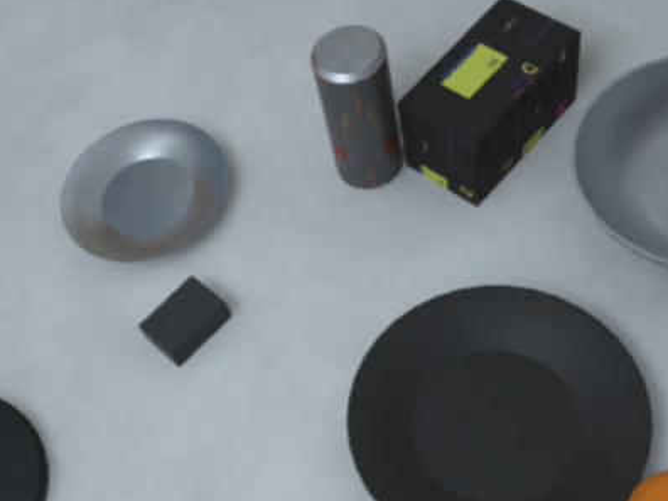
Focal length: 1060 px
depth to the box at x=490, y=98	76.9 centimetres
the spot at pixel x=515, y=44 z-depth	79.2 centimetres
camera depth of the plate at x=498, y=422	71.6 centimetres
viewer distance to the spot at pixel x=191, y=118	90.6 centimetres
